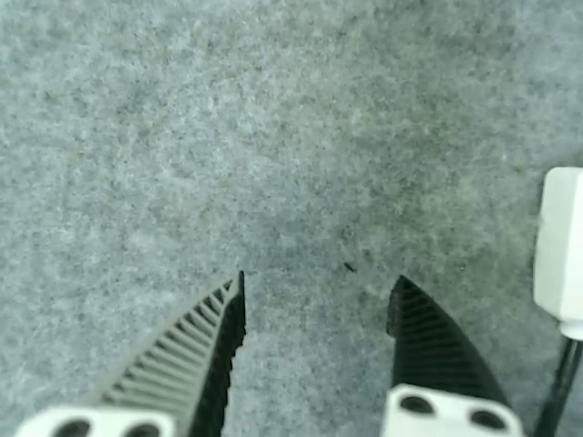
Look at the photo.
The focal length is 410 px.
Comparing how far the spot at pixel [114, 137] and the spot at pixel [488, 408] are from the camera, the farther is the spot at pixel [114, 137].
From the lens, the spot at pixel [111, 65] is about 0.145 m away.
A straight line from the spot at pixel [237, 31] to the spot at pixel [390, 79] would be 0.057 m long.
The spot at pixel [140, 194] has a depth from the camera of 0.145 m.
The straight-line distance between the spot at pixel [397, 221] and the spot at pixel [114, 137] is 0.104 m.
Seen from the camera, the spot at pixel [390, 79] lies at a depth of 0.146 m.
